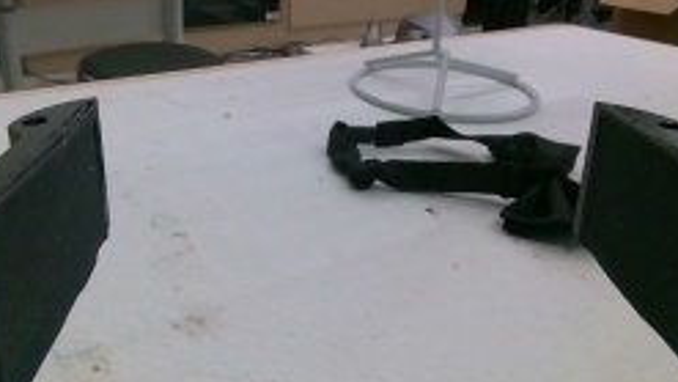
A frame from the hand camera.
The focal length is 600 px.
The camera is 13.9 cm above the table.
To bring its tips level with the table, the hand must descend 9.3 cm.
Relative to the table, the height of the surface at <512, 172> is 1.6 cm.
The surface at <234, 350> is 0.0 cm above the table.
